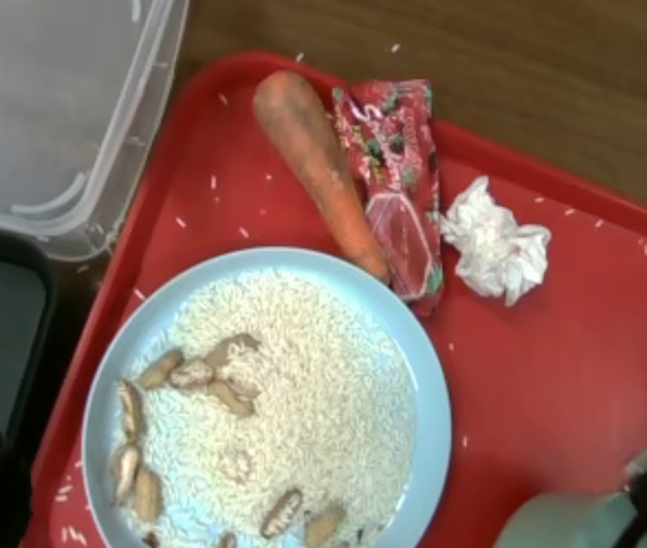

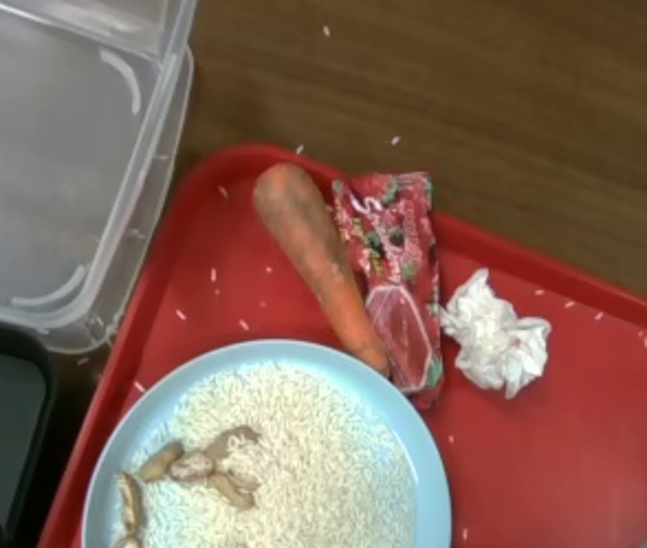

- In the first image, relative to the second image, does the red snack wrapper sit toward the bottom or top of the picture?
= top
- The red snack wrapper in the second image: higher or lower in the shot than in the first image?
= lower
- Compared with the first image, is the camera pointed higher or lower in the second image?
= higher
